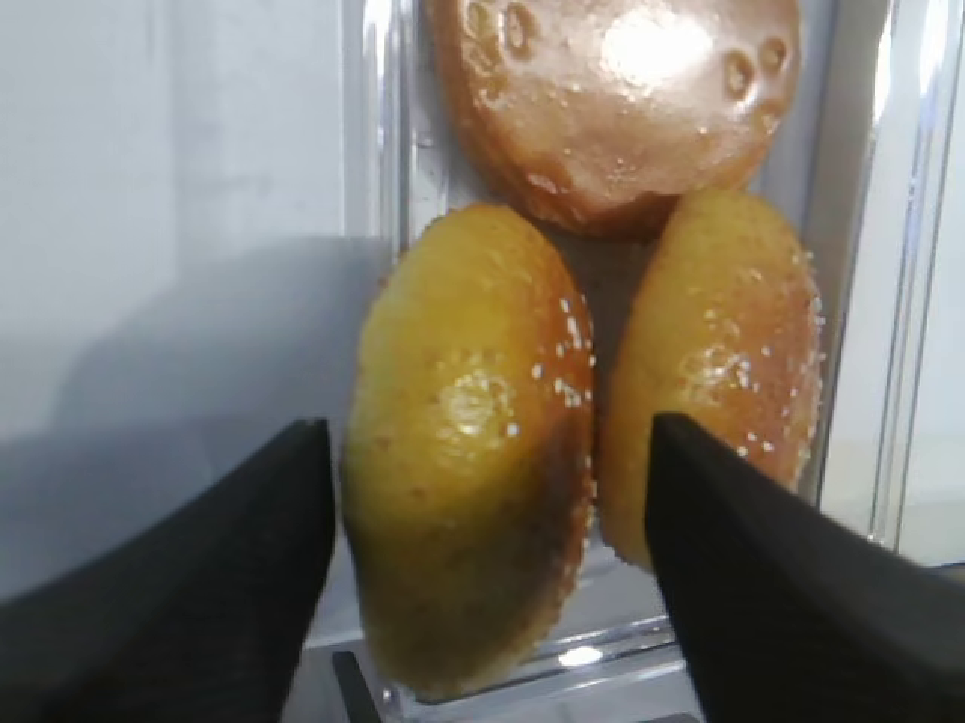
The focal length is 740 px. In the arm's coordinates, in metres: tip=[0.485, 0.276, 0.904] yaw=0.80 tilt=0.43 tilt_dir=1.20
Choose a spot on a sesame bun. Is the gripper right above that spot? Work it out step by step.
Sesame bun: at (466, 451)
Going straight down, the gripper lands at: (491, 497)
Offset right in the picture ~ -0.008 m
Offset up in the picture ~ 0.012 m
Picture right, in the arm's axes = (cos(yaw), sin(yaw)) = (cos(0.80), sin(0.80)) = (0.697, 0.717)
Picture up, in the arm's axes = (-sin(yaw), cos(yaw)) = (-0.717, 0.697)
Move = offset right * picture right + offset up * picture up = -0.008 * (0.697, 0.717) + 0.012 * (-0.717, 0.697) = (-0.014, 0.003) m
Goal = tip + move = (0.485, 0.276) + (-0.014, 0.003) = (0.471, 0.279) m
Length of the move = sqrt((-0.014)**2 + 0.003**2) = 0.014 m
Lined up (within 0.02 m)? 0.014 < 0.02, so yes
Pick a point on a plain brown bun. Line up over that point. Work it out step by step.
Plain brown bun: at (618, 89)
Going straight down, the gripper lands at: (491, 497)
Offset right in the picture ~ 0.055 m
Offset up in the picture ~ 0.070 m
Picture right, in the arm's axes = (cos(yaw), sin(yaw)) = (cos(0.80), sin(0.80)) = (0.697, 0.717)
Picture up, in the arm's axes = (-sin(yaw), cos(yaw)) = (-0.717, 0.697)
Move = offset right * picture right + offset up * picture up = 0.055 * (0.697, 0.717) + 0.070 * (-0.717, 0.697) = (-0.012, 0.088) m
Goal = tip + move = (0.485, 0.276) + (-0.012, 0.088) = (0.473, 0.364) m
Length of the move = sqrt((-0.012)**2 + 0.088**2) = 0.089 m
Lined up to begin with (within 0.02 m)? 0.089 >= 0.02, so no
